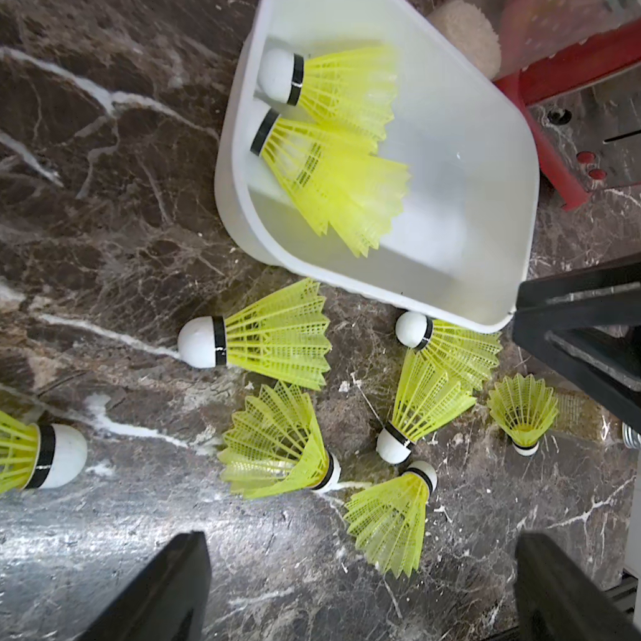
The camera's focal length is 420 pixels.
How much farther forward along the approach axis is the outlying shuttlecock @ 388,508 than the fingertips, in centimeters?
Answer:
15.3 cm
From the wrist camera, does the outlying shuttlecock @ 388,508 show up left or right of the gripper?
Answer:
Right
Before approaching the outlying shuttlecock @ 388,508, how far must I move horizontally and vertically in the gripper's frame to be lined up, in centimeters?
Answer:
Right 2.2 cm, down 17.1 cm
